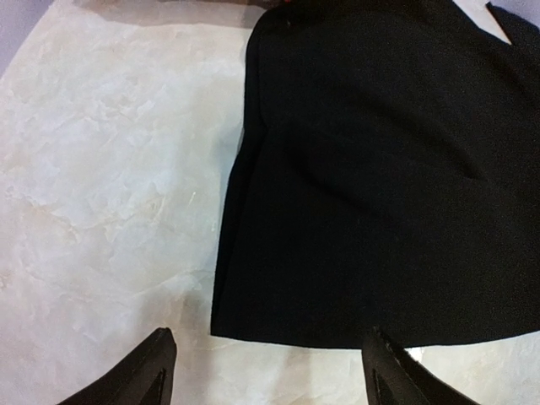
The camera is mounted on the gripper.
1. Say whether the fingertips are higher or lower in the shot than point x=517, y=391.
higher
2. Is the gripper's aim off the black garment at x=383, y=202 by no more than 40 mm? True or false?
false
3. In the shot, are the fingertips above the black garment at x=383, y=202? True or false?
false
